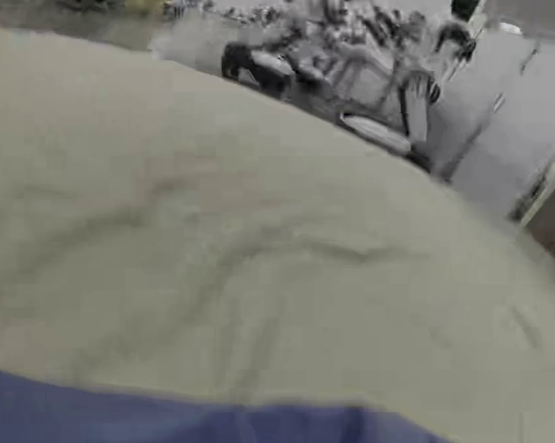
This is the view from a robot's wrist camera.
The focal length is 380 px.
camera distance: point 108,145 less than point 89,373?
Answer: no
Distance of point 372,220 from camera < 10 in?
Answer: no
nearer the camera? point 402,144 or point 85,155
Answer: point 85,155
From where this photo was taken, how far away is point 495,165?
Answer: 112.0 in
